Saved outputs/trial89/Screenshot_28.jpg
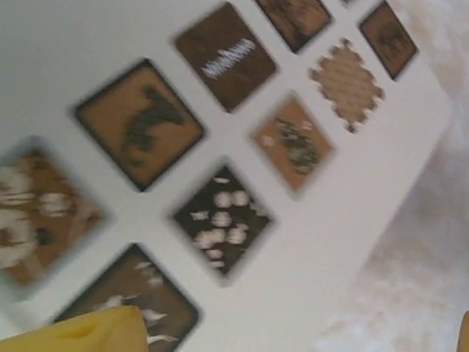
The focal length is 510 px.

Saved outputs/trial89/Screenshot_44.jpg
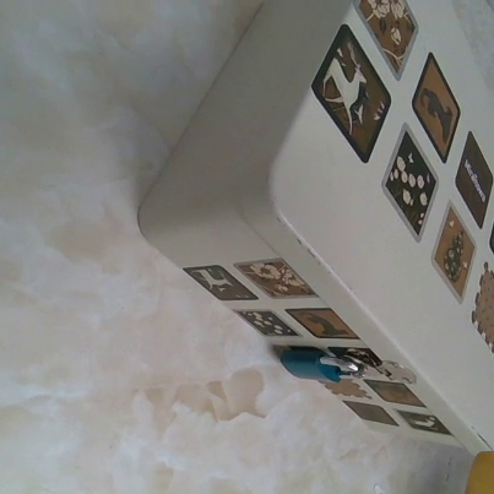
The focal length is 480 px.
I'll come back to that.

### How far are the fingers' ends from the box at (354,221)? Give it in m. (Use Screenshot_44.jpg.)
Around 0.118 meters, I'd say.

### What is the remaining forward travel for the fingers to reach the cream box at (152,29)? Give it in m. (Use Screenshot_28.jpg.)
0.132 meters more.

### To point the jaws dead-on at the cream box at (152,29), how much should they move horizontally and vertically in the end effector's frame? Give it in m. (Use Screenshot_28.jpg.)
Slide 0.059 meters left and 0.027 meters up.

